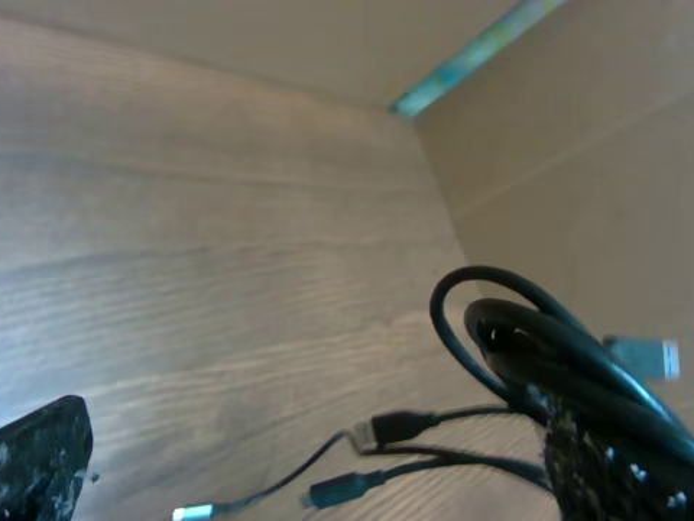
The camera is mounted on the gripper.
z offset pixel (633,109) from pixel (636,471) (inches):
22.8
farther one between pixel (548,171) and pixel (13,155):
pixel (548,171)
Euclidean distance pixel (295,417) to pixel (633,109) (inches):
23.6
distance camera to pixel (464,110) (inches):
32.6
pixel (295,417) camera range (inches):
19.1
